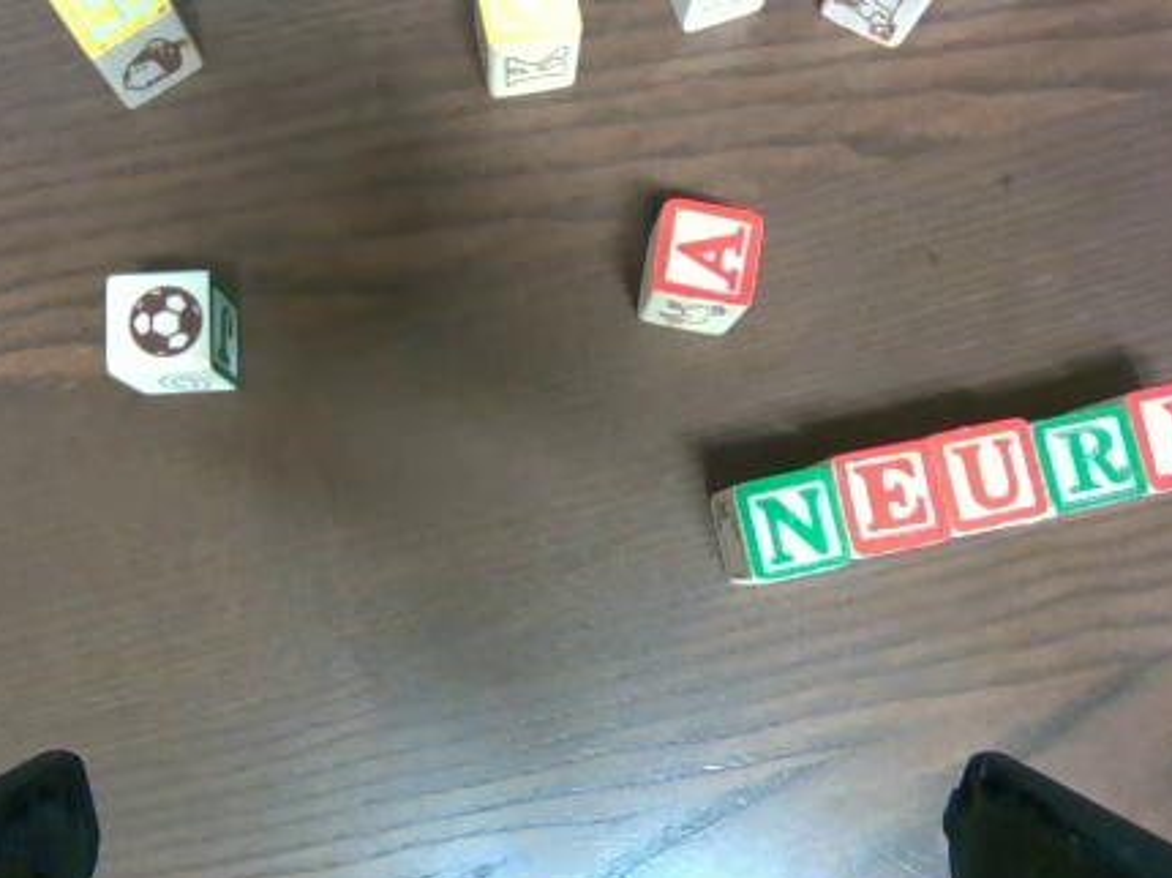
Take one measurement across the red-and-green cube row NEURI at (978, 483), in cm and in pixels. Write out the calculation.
Actual size ≈ 3.0 cm
Opposite edges: (966, 429), (990, 530)
Size in pixels = √((990 − 966)² + (530 − 429)²) = 104 px
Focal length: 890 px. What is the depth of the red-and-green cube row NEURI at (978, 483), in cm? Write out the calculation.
Depth = focal length × actual size / size in pixels = 890 × 3.0 / 104 = 25.7 cm
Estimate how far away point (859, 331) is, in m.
0.291
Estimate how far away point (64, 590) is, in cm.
27.8
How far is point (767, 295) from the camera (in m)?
0.292
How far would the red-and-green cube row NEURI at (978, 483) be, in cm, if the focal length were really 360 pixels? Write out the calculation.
Depth = focal length × actual size / size in pixels = 360 × 3.0 / 104 = 10.4 cm
